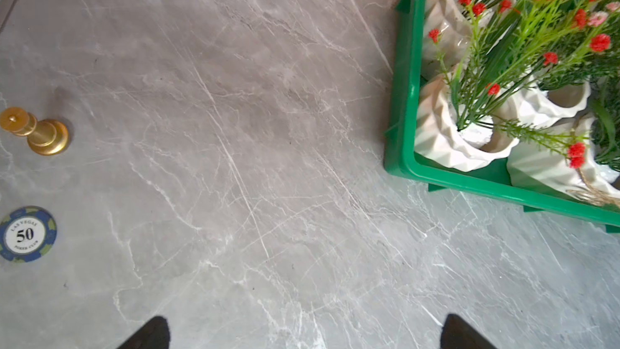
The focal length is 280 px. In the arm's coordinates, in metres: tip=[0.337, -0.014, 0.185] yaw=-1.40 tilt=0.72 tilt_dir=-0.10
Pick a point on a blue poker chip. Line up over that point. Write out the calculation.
Blue poker chip: at (27, 229)
Where the gripper would land: (264, 273)
Offset right in the image ≈ -0.190 m
Offset up in the image ≈ 0.037 m
Image right, in the arm's axes = (cos(yaw), sin(yaw)) = (cos(-1.40), sin(-1.40)) = (0.170, -0.985)
Image up, in the arm's axes = (-sin(yaw), cos(yaw)) = (0.985, 0.170)
Move = offset right · image right + offset up · image up = -0.190 · (0.170, -0.985) + 0.037 · (0.985, 0.170) = (0.004, 0.193) m
Target = tip + move = (0.337, -0.014) + (0.004, 0.193) = (0.341, 0.179) m
Distance to move = √(0.004² + 0.193²) = 0.193 m
Already lined up (within 0.02 m)? 0.193 ≥ 0.02, so no
